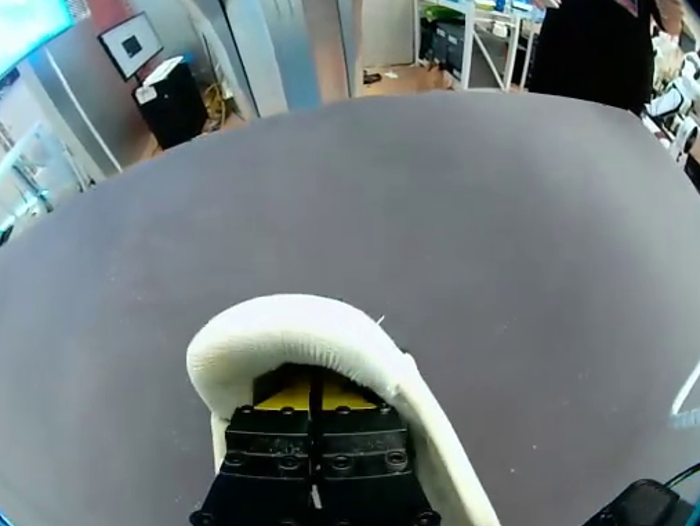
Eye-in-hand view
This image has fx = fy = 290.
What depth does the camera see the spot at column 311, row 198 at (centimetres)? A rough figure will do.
24 cm

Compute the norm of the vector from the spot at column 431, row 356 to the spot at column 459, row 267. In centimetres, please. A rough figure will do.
7 cm

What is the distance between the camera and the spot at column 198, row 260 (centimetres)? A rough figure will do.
21 cm

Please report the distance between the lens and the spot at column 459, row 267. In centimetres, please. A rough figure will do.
19 cm

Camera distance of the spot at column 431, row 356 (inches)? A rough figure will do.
6 in

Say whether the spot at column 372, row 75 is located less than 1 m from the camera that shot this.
Nope

